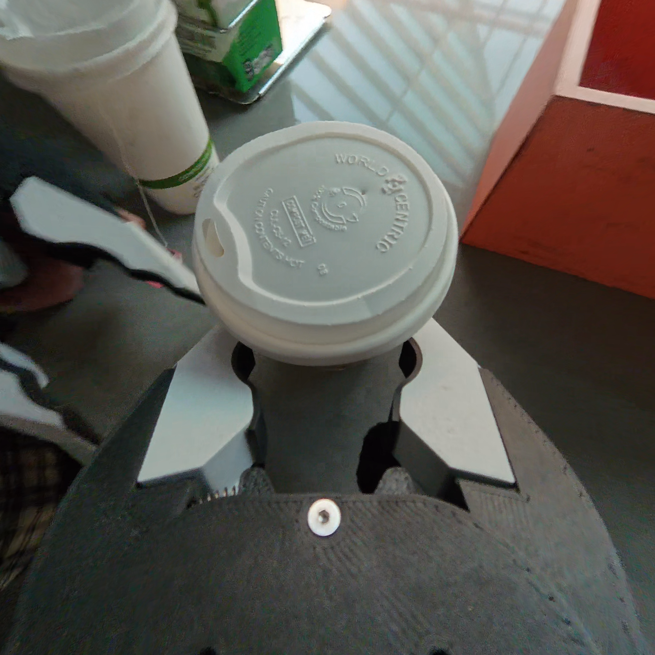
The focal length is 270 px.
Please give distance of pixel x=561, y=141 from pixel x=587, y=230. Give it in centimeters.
roughly 6.3 centimeters
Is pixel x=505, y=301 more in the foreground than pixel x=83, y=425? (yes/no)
no
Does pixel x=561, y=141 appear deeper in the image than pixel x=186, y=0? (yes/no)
no
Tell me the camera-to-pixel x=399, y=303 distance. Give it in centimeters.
I'd say 7.5 centimeters.
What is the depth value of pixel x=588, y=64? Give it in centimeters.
I'd estimate 18.3 centimeters.
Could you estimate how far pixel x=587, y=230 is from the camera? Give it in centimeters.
The camera is 16.2 centimeters from pixel x=587, y=230.
